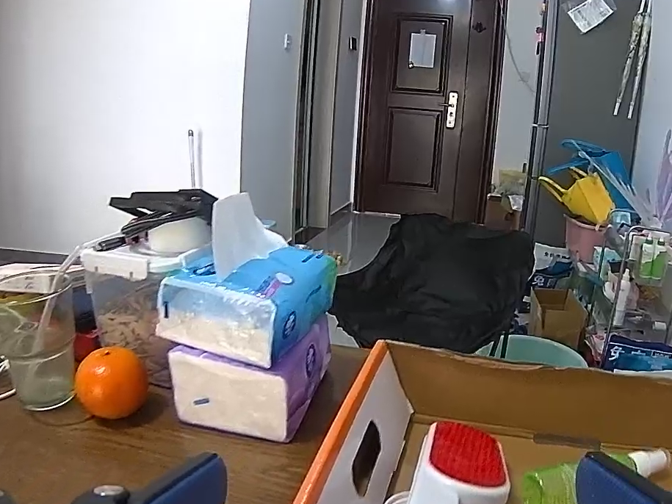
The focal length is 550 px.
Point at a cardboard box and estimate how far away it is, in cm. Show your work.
Pixel: (558, 314)
Endpoints: (532, 308), (584, 323)
Size in pixels = √((584 − 532)² + (323 − 308)²) = 54 px
Physical size ≈ 23.1 cm
Distance from the camera = focal length × physical size ÷ size in pixels = 550 × 23.1 ÷ 54 = 235.3 cm
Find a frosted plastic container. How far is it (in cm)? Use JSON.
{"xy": [125, 278], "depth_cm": 43.4}
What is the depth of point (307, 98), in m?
3.567
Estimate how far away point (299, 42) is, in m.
3.079
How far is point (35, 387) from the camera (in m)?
0.408
